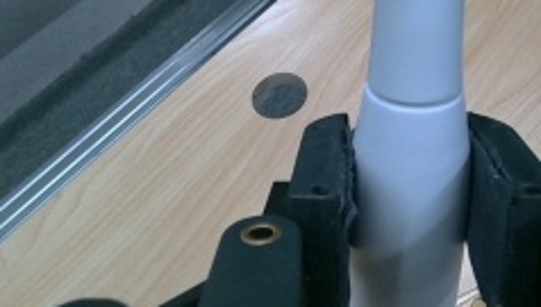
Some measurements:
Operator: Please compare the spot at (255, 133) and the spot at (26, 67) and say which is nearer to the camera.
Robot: Closer: the spot at (255, 133)
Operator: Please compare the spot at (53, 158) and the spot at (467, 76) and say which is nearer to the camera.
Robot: Closer: the spot at (467, 76)
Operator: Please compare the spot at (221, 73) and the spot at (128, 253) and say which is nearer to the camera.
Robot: Closer: the spot at (128, 253)
